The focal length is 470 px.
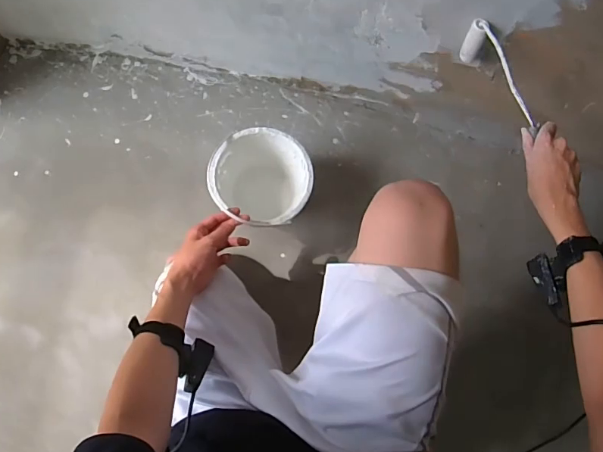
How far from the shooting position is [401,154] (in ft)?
3.399

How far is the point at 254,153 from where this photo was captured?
0.869m

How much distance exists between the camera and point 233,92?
99.0 centimetres

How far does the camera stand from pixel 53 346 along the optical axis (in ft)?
2.749

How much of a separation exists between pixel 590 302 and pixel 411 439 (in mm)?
258

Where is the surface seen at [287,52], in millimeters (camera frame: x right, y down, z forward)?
(-23, -339, 869)

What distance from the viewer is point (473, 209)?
1036 mm

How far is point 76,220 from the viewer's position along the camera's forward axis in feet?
2.983

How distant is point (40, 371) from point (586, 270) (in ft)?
3.190

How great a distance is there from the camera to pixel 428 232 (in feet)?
1.515

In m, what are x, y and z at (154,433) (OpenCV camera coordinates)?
(-0.143, 0.213, 0.421)

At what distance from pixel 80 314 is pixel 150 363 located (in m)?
0.460

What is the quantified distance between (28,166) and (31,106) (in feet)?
0.515

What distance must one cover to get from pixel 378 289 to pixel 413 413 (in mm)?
158

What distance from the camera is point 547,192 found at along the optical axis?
0.552 meters

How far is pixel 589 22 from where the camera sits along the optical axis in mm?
561

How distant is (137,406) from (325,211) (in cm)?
64.3

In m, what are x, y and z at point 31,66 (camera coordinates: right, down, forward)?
(-0.664, -0.391, 0.964)
